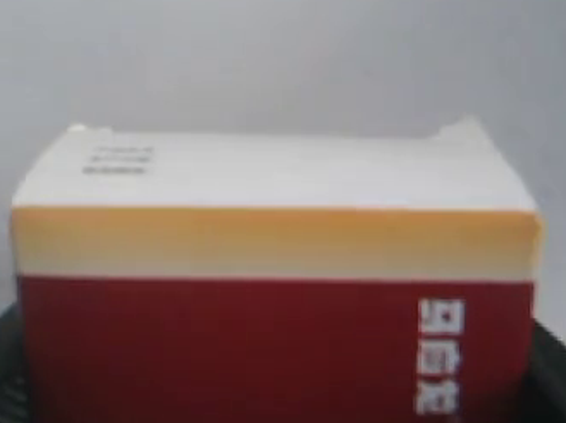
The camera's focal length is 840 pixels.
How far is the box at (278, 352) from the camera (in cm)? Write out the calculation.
True size ≈ 5.6 cm
Opposite edges: (28, 356), (527, 349)
Apparent size = √((527 − 28)² + (356 − 349)²) = 499 px
Distance = focal length × true size / apparent size = 840 × 5.6 / 499 = 9.4 cm
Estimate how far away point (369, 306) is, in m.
0.09
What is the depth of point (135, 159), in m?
0.10
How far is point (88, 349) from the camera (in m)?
0.09
